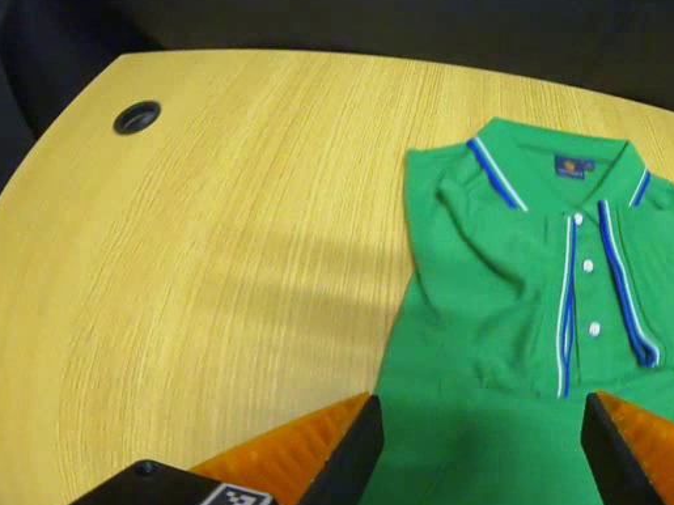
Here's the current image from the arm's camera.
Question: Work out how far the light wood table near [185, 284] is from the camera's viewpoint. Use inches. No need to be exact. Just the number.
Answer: 11

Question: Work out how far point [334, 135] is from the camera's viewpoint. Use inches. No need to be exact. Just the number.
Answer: 14

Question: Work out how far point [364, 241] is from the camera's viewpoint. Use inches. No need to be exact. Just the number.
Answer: 11

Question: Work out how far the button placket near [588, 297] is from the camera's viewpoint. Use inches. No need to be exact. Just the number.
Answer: 9

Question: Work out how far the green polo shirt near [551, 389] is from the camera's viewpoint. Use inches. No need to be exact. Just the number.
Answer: 8

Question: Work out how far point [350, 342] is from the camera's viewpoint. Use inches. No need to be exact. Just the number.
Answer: 10

